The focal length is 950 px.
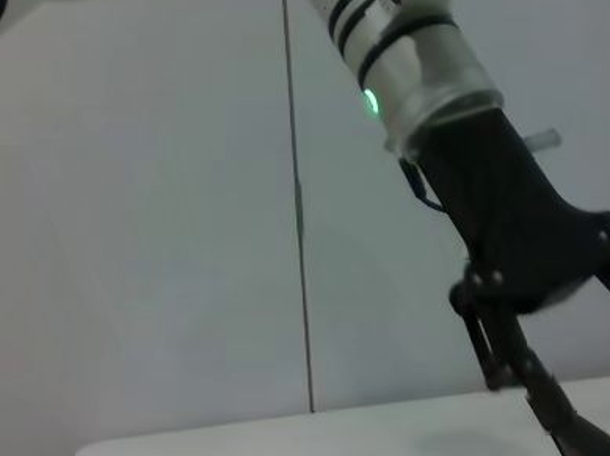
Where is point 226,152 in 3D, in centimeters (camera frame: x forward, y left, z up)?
(78.8, 6.5, 6.2)

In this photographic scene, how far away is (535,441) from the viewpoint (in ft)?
2.37

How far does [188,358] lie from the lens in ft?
2.67

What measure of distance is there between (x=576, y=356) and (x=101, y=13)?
52.9 centimetres

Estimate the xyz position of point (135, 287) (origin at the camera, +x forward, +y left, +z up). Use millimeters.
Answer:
(793, 140, -50)

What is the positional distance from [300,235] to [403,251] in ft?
0.31

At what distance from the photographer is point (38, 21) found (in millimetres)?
740

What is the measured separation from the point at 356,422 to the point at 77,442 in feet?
0.77

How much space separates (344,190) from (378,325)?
0.419 feet

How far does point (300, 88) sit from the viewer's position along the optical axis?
78.9cm

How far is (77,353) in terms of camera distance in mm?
791

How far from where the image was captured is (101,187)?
2.538 ft

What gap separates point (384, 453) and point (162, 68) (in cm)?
34.9

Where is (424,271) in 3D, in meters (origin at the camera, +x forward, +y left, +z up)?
(0.845, -0.107, -0.039)

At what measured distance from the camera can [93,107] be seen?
2.492 feet

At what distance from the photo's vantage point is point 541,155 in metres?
0.85

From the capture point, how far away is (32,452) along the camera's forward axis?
0.79 meters

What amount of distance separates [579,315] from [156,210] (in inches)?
16.06
